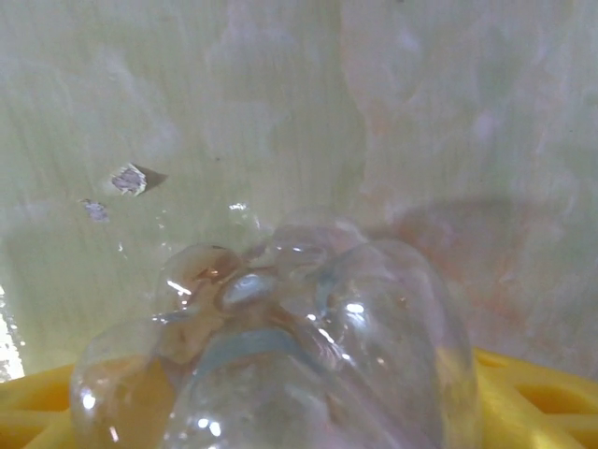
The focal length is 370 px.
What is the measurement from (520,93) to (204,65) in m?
0.09

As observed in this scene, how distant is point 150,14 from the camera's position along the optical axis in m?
0.07

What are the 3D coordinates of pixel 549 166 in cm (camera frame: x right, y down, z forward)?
(8.3, -1.9, 12.1)

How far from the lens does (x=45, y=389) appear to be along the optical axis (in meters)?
0.07

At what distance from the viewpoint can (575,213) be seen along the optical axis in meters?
0.13

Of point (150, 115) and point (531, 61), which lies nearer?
point (150, 115)

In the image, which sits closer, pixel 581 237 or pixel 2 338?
pixel 2 338

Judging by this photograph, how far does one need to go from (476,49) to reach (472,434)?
0.09 m

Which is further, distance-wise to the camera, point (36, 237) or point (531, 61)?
point (531, 61)

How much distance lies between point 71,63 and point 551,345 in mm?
186

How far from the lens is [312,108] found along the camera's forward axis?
0.09 m

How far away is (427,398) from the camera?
2.40 inches

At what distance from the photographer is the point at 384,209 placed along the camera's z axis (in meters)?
0.10

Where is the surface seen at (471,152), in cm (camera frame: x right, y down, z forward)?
(5.1, -2.1, 10.7)

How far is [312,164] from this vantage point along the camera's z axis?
0.09 metres

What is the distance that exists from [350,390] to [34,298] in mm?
67

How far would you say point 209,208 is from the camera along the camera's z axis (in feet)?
0.28

